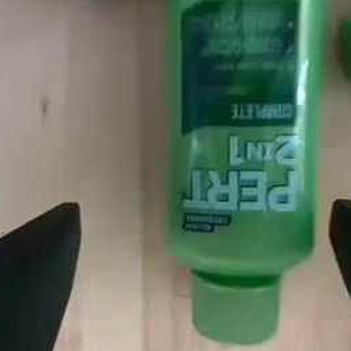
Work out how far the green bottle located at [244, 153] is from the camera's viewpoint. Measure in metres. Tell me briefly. Estimated at 0.096 m.
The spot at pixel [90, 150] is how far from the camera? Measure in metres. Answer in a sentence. That's 0.119 m.
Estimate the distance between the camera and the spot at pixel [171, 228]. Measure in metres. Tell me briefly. About 0.106 m.
